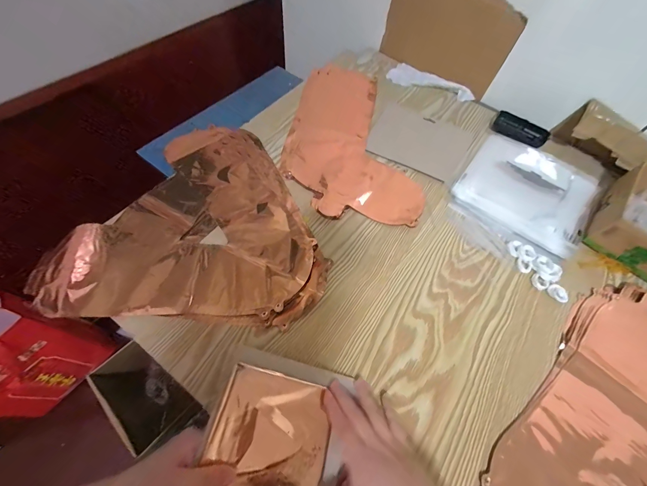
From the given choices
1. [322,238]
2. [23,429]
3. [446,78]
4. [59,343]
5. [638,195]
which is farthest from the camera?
[23,429]

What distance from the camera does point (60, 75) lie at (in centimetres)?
66.6

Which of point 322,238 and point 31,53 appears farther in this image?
point 31,53

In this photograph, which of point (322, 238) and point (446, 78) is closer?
point (322, 238)

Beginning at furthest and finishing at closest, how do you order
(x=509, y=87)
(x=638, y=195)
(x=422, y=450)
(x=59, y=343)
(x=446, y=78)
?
1. (x=59, y=343)
2. (x=446, y=78)
3. (x=509, y=87)
4. (x=638, y=195)
5. (x=422, y=450)

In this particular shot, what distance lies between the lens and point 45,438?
0.95 m

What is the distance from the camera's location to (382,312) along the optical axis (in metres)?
0.41

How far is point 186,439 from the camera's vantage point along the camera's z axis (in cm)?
28.5

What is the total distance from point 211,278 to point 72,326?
2.493ft

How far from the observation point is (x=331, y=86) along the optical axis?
655mm

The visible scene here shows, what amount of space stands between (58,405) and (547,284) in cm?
145.7

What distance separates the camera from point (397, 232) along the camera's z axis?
477 mm

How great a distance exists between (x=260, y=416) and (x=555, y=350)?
0.40 meters

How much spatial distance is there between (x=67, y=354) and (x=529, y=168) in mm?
1331

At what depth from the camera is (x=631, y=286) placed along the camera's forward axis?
1.489 ft

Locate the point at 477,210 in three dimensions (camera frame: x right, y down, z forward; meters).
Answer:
(0.276, -0.059, 0.512)

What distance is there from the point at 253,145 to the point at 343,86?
0.897ft

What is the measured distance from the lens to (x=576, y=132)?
0.57 meters

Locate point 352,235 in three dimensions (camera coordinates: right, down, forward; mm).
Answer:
(48, -12, 469)

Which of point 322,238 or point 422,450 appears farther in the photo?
point 322,238

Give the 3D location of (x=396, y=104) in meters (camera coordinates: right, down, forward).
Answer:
(0.164, -0.312, 0.644)

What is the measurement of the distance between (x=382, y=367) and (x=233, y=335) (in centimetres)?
19.9

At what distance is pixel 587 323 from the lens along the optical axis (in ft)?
1.38
